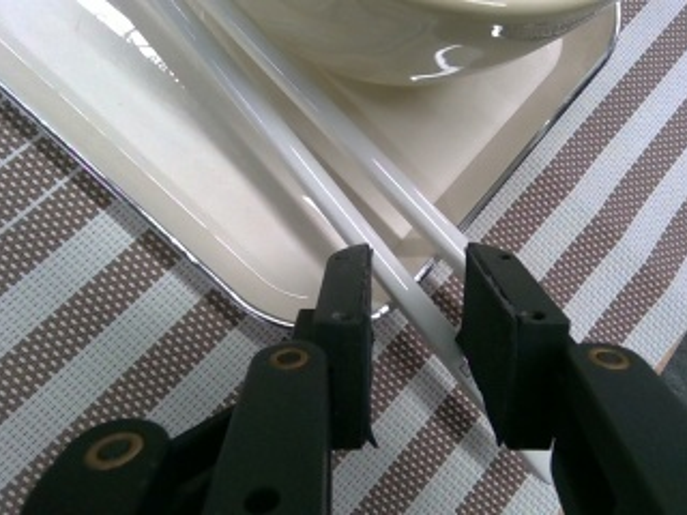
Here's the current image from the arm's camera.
> What's the camera's distance to pixel (78,280)? Tell me briefly.
Depth: 12.1 cm.
> What's the camera's distance to pixel (52,114)? Tell me briefly.
Depth: 12.3 cm.
> What's the camera's distance to pixel (585,153)? Tell me briefly.
Depth: 14.8 cm.
